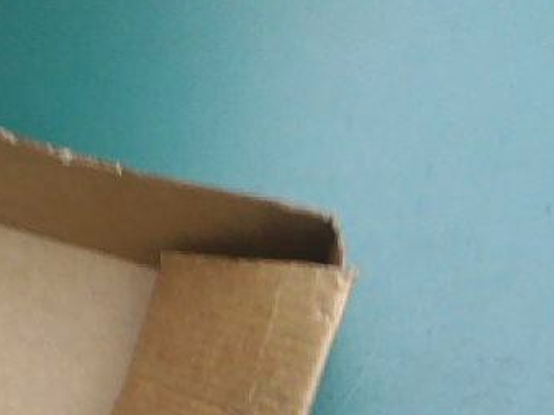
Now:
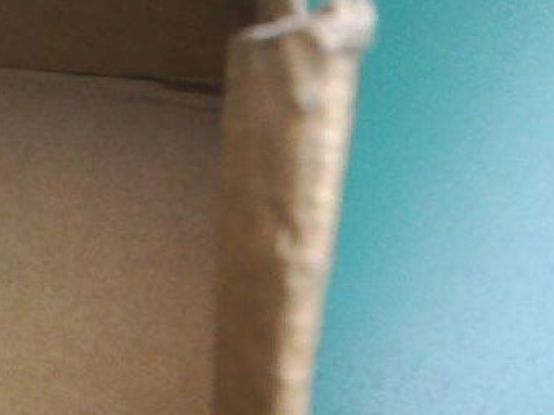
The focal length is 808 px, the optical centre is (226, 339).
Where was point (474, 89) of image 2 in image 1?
out of view
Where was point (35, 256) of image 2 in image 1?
out of view
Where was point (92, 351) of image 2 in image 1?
out of view
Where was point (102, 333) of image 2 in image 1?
out of view
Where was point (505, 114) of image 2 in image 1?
out of view
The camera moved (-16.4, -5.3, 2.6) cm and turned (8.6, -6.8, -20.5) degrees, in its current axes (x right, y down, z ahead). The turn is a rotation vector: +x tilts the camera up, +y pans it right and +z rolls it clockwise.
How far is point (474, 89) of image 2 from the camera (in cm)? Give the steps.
Same point in image 1: out of view, so can't triangulate
Depth ≈ 37.5 cm
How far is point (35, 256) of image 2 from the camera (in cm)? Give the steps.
Same point in image 1: out of view, so can't triangulate
Depth ≈ 18.5 cm
